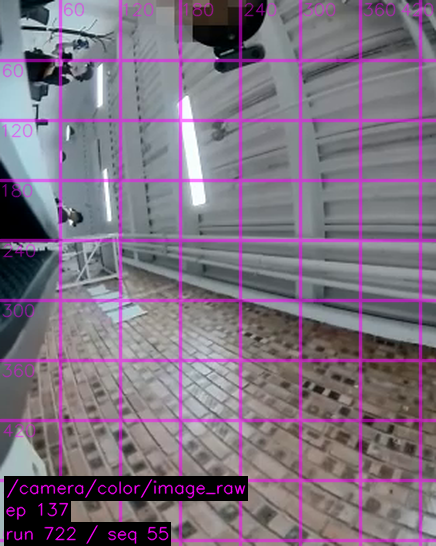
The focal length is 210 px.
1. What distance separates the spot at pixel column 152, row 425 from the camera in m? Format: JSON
{"value_m": 0.71}
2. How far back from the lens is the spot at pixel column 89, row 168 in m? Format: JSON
{"value_m": 3.52}
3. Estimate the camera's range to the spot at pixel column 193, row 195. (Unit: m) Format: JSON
{"value_m": 2.04}
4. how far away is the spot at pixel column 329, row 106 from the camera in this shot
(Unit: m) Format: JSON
{"value_m": 1.46}
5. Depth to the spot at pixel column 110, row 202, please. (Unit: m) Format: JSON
{"value_m": 3.74}
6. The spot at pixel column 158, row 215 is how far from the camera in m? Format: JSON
{"value_m": 3.66}
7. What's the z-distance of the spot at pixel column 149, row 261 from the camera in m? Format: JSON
{"value_m": 3.82}
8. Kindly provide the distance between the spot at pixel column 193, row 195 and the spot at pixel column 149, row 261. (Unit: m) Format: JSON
{"value_m": 2.14}
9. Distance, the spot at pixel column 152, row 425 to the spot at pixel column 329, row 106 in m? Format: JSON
{"value_m": 2.43}
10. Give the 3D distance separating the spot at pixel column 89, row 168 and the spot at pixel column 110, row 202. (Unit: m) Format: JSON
{"value_m": 0.91}
